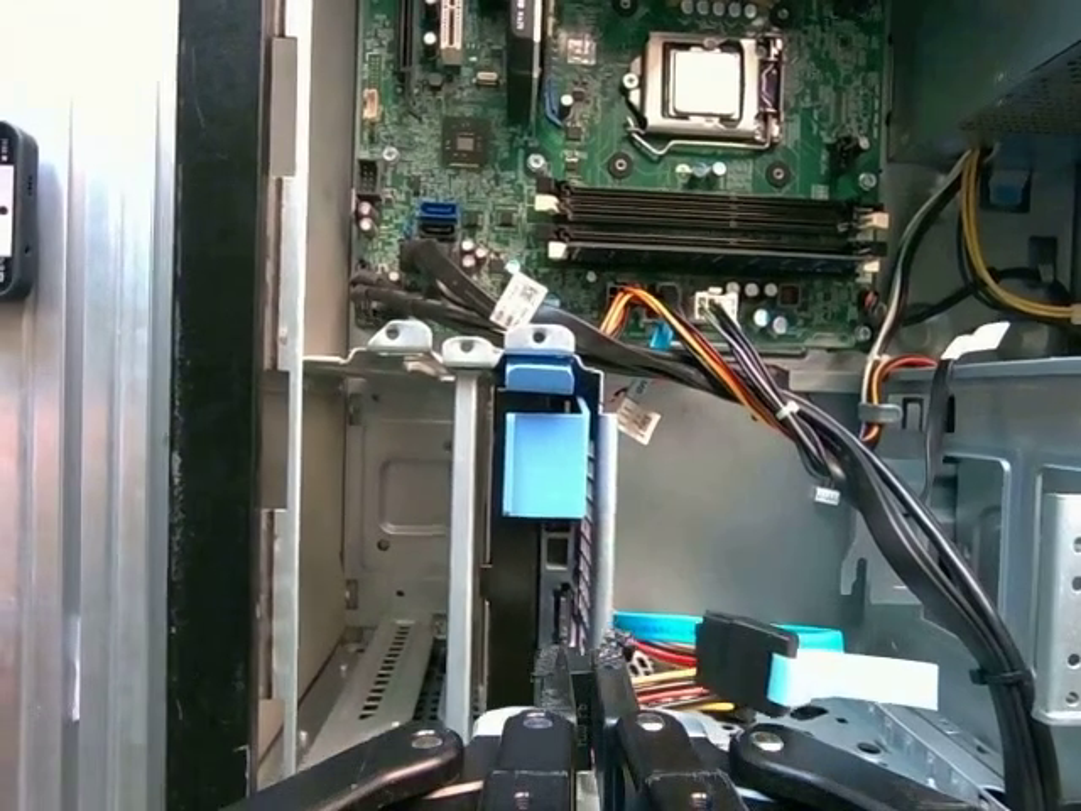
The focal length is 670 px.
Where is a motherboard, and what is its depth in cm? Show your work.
Location: (681, 151)
Opposite edges: (357, 175), (879, 175)
Size in pixels = 879 - 357 = 522 px
True size ~ 24.3 cm
Distance = focal length * true size / size in pixels = 670 * 24.3 / 522 = 31.2 cm
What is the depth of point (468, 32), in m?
0.30
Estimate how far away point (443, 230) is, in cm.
29.6
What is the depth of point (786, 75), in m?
0.31
